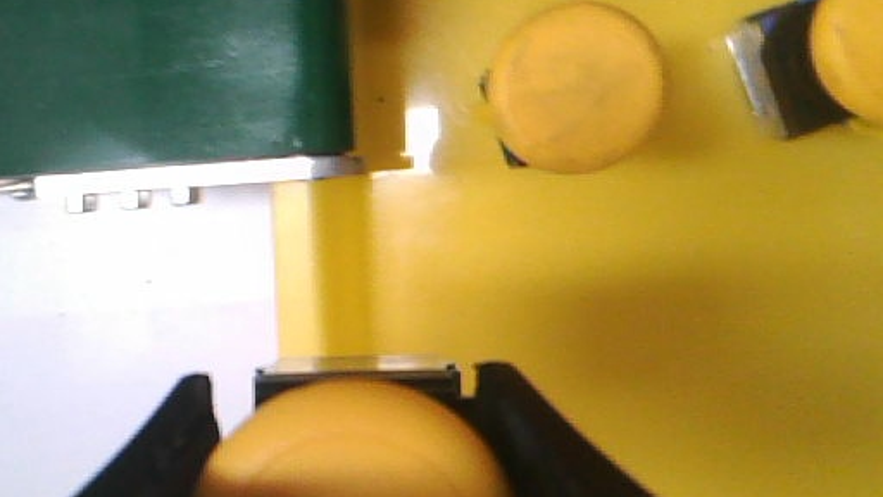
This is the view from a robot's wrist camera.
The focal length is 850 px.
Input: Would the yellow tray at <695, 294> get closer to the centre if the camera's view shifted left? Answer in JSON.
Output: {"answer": "no"}
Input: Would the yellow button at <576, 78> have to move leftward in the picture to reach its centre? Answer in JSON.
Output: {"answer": "yes"}
